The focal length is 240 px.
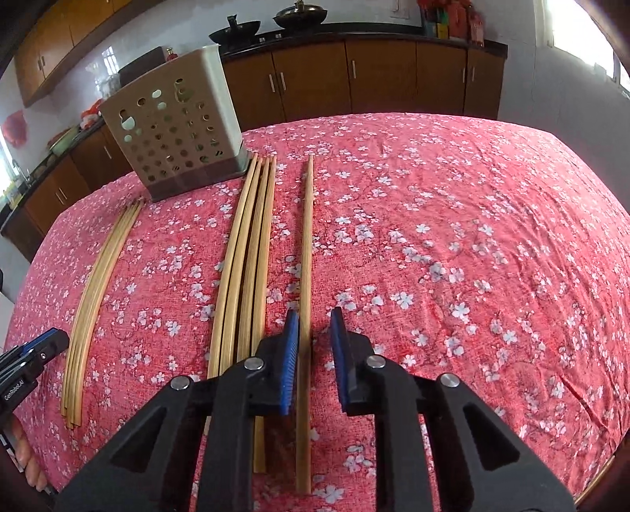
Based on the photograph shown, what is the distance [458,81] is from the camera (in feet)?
3.33

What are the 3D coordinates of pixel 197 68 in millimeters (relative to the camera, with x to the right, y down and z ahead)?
(-97, -156, 139)

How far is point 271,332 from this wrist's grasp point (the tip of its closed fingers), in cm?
2.6

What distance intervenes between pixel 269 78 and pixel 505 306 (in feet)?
4.34

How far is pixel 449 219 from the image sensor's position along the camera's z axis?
163 mm

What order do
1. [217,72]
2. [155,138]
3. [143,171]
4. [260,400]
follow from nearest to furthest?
[260,400] < [217,72] < [155,138] < [143,171]

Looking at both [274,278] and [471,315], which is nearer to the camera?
[471,315]

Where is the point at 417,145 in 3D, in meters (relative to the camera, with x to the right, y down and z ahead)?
(0.117, -0.125, 0.239)

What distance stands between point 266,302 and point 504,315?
0.481 ft

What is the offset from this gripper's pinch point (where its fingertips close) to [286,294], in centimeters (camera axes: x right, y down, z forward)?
(-1.8, -1.3, 1.4)

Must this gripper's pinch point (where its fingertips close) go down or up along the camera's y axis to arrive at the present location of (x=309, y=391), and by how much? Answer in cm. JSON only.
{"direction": "down", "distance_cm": 3.0}

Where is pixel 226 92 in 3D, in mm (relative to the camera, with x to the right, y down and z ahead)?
(-87, -162, 190)

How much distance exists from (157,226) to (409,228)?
0.23m

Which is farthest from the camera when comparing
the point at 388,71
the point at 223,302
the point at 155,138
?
the point at 388,71

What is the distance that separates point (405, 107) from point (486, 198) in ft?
4.46

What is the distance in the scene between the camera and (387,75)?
40.21 inches

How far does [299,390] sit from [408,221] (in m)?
0.13

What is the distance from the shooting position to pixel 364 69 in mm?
991

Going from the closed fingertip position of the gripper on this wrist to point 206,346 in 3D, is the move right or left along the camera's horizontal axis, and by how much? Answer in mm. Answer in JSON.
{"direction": "left", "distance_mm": 65}

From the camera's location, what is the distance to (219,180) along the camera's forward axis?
235mm

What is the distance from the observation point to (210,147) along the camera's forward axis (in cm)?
20.6

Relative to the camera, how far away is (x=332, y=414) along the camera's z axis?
0.10m

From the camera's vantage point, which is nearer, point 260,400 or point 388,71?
point 260,400

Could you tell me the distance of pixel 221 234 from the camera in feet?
0.60

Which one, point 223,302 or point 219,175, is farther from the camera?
point 219,175

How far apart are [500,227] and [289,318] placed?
0.566 feet

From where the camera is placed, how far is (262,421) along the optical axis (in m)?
0.10
